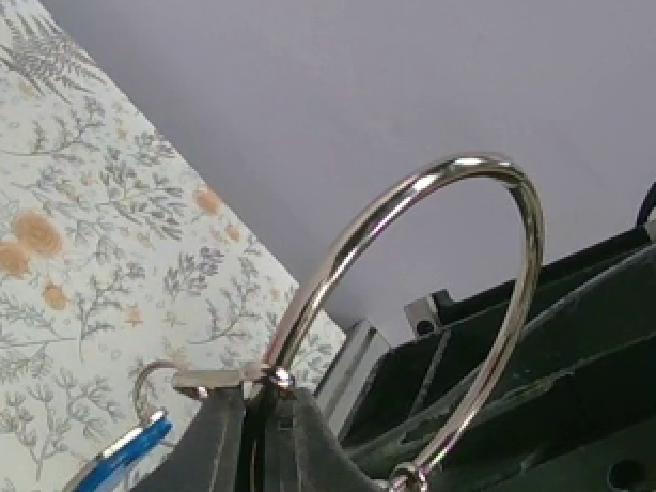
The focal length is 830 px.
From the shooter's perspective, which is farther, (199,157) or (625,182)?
(199,157)

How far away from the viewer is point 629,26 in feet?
2.367

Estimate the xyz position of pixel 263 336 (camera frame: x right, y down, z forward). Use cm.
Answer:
(-5.7, 8.0, 72.1)

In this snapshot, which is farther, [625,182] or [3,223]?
[625,182]

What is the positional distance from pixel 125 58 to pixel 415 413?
0.707 m

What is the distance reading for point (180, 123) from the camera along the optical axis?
852 mm

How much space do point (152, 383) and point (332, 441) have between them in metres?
0.491

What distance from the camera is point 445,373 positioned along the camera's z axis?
0.771 feet

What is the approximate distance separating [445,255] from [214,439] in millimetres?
725

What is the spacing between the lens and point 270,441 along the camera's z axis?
0.113m

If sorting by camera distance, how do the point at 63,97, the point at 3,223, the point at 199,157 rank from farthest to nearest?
the point at 199,157, the point at 63,97, the point at 3,223

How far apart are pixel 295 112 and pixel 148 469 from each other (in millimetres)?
411

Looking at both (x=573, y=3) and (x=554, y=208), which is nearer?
(x=573, y=3)

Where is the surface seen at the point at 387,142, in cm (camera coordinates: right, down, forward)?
(5.6, -9.8, 80.6)

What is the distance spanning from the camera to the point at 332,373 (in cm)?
76.0

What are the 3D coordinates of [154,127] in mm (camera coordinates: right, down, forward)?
(-178, -121, 852)

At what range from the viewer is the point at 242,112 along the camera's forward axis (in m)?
0.833

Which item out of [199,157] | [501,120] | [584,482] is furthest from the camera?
[199,157]

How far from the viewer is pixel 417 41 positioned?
30.28 inches

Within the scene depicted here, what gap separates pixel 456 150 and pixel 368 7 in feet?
0.502

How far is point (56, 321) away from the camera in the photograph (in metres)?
0.549

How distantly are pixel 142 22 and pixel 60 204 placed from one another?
27.5cm

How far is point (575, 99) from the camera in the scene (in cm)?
75.1
